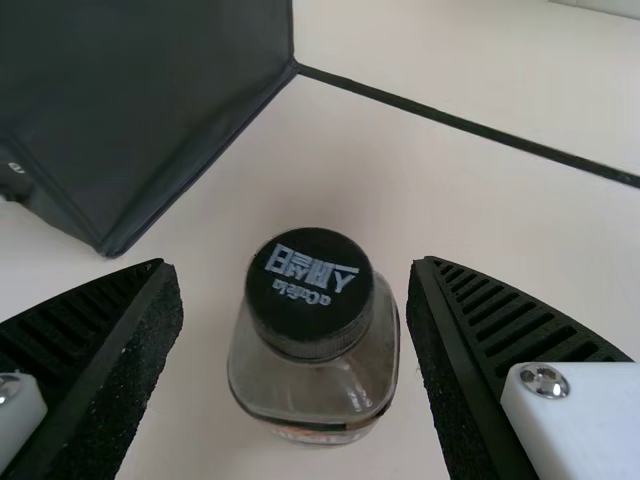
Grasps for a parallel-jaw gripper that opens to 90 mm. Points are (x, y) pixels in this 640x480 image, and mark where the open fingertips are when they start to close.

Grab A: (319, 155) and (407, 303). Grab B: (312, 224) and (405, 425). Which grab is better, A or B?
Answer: B

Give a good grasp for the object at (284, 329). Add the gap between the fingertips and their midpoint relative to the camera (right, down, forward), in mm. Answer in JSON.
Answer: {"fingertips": [[239, 442], [373, 246]], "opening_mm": 85, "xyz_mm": [-2, 35, 139]}

